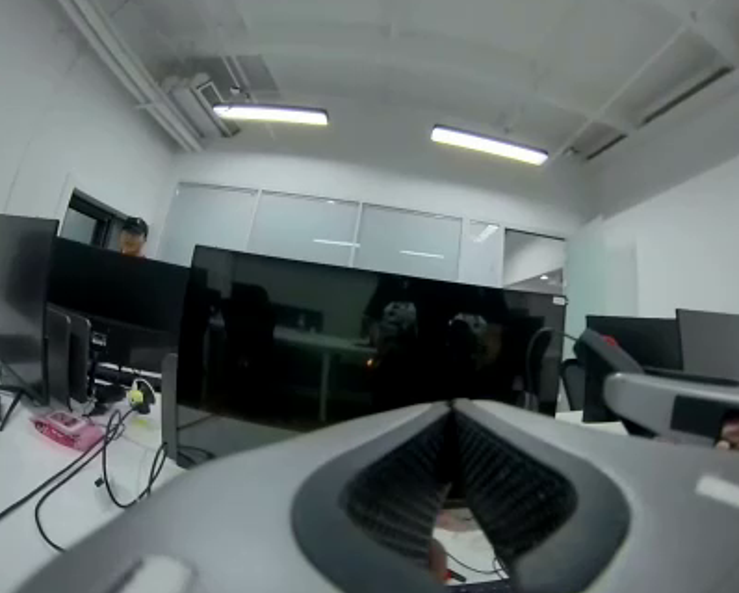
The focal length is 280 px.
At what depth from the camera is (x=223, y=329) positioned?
0.415m

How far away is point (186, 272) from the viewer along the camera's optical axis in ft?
3.018

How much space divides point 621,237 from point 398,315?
3.241 meters

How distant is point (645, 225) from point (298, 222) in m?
3.597

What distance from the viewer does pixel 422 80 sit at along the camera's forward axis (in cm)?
234.0

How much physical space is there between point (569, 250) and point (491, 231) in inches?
40.10

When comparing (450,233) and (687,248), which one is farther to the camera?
(450,233)

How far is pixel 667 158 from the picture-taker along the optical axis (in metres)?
1.527

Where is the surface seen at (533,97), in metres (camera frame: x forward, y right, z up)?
(1.910, 1.440, 1.864)

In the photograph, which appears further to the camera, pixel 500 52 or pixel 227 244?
pixel 227 244

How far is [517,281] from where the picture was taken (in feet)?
9.400

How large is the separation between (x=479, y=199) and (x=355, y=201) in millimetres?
1371

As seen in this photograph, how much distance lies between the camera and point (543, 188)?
277.3cm

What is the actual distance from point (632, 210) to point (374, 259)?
283.8 centimetres

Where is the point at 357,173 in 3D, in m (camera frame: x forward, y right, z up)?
(2.886, -0.168, 1.310)

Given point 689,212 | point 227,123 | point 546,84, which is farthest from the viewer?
point 227,123

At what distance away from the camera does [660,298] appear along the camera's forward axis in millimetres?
1676

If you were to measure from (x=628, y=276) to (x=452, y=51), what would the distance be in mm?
2841

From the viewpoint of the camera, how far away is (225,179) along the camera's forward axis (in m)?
2.967

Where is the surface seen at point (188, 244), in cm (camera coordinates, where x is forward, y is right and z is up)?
(296.1, -202.3, 52.7)

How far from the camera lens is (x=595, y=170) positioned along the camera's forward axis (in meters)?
2.616

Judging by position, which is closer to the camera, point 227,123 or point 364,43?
point 364,43

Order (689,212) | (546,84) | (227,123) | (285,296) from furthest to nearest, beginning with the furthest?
(227,123), (546,84), (689,212), (285,296)
